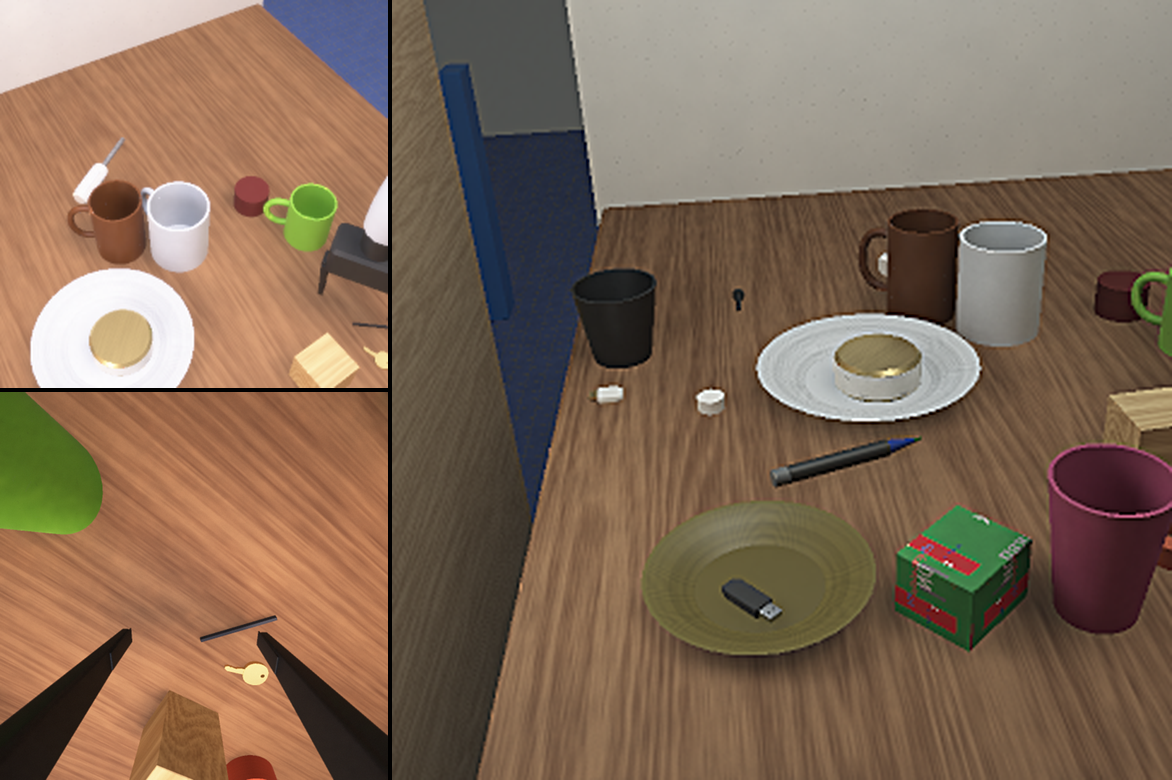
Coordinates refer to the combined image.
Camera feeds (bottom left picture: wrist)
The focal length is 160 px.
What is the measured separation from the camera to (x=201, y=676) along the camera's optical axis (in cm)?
15.7

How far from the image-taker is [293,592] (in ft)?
0.45

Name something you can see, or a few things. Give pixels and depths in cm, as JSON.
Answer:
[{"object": "key", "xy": [251, 672], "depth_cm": 15.2}, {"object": "cube", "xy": [181, 743], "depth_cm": 12.3}]

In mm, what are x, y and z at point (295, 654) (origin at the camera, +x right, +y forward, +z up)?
(95, 151, -64)

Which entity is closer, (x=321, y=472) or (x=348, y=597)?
(x=321, y=472)

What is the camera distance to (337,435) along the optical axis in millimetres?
111

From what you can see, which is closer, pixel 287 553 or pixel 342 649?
pixel 287 553

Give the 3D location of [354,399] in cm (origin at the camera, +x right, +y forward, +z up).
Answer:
(10.6, 10.6, 12.4)

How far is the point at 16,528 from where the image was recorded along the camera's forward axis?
0.09 meters

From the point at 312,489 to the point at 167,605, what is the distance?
143 mm

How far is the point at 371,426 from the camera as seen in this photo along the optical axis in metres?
0.11

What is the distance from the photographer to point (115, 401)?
0.348 ft

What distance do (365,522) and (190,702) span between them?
0.712 ft

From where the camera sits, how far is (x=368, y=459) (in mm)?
115

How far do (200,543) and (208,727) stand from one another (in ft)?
0.54

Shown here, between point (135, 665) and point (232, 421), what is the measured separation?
210 millimetres

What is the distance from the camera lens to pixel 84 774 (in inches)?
7.37

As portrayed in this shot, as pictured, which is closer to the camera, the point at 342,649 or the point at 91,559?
the point at 91,559
